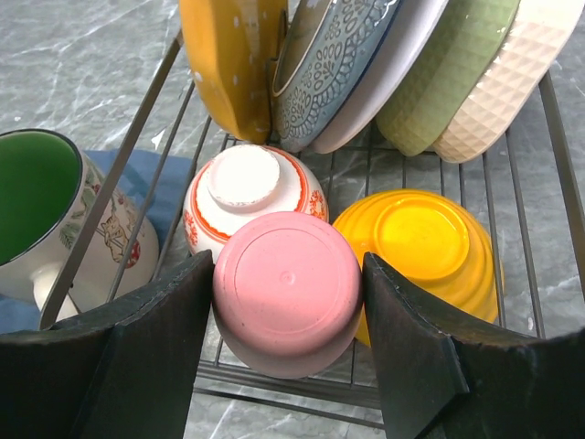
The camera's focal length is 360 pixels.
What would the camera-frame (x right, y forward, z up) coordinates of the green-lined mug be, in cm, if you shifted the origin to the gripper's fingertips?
(-18.3, 11.9, 4.6)
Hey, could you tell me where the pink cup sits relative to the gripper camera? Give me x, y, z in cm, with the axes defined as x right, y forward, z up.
(-0.4, 12.7, -2.1)
